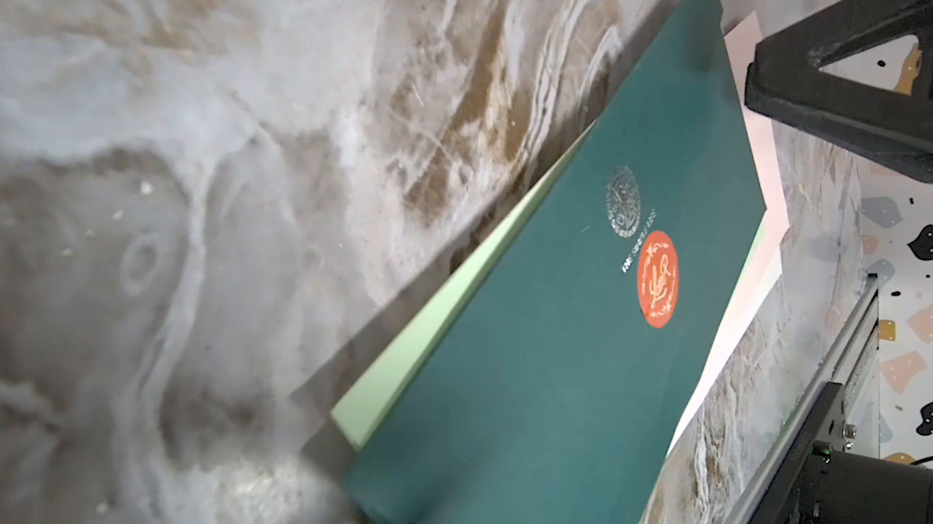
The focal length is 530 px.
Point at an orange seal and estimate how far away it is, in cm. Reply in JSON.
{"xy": [657, 278], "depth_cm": 18.3}
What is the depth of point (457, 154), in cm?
12.5
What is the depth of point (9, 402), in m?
0.070
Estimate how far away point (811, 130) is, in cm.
18.7
